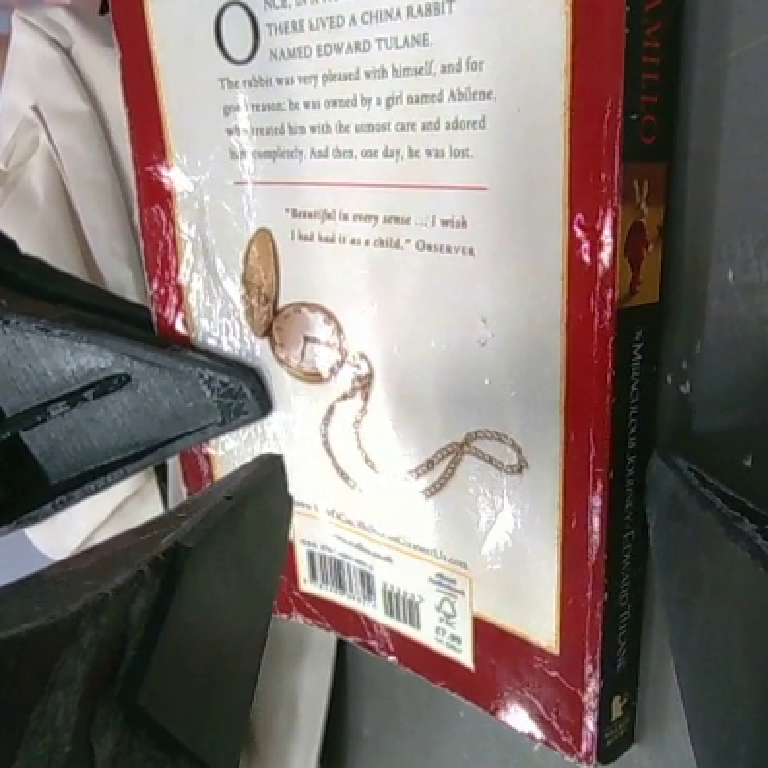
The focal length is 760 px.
**Question:** Along the direction of approach, how far does the book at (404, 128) lie ahead of the tips?
A. 11.3cm
B. 5.5cm
**Answer:** B. 5.5cm

**Question:** Side offset from my fingertips to the book, in cm?
**Answer:** 1.3cm to the left

